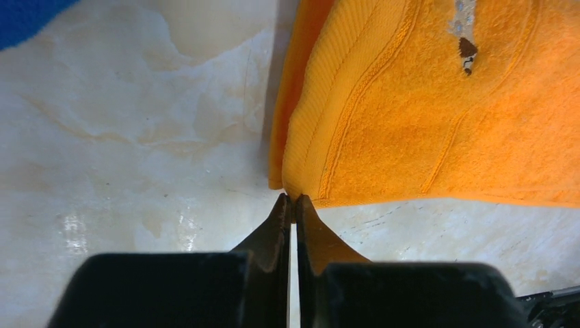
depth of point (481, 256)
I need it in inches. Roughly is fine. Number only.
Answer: 11
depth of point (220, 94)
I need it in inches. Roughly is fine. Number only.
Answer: 5
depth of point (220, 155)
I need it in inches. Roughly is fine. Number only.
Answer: 5
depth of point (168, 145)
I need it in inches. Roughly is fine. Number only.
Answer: 5
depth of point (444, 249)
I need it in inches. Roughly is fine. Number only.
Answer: 10
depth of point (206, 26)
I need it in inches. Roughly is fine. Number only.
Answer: 4
